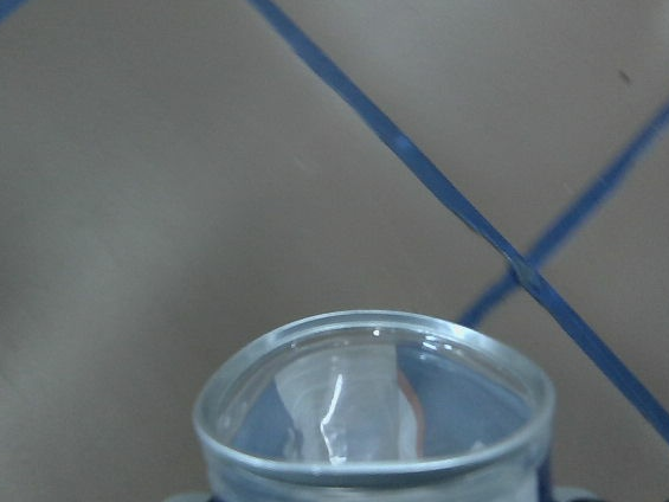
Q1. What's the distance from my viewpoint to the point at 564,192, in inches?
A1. Approx. 10.5 inches

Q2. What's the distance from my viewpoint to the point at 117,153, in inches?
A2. Approx. 9.7 inches

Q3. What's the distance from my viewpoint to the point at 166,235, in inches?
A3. Approx. 9.7 inches

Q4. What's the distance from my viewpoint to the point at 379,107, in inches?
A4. Approx. 10.3 inches

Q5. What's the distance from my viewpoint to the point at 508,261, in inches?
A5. Approx. 10.3 inches

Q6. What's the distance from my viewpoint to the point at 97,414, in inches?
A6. Approx. 9.2 inches

